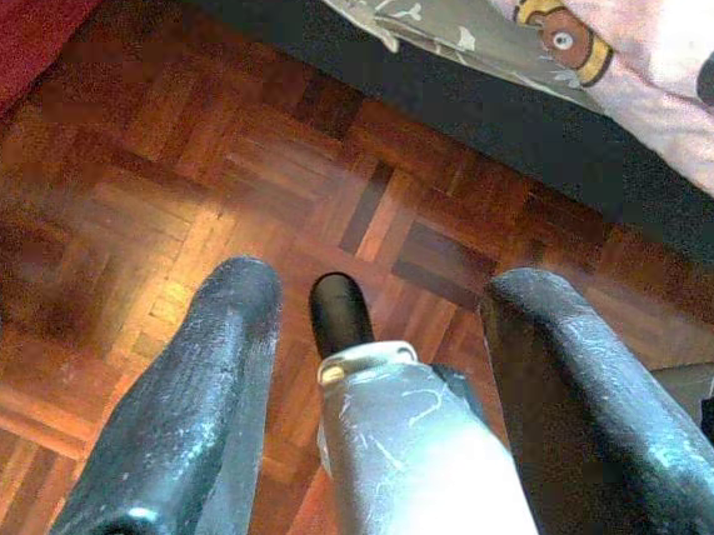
wooden parquet floor position in the image:
(193, 186)
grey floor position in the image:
not in frame
range to the point at (554, 329):
74 mm
spatial distance the point at (384, 106) to the point at (179, 201):
301 mm
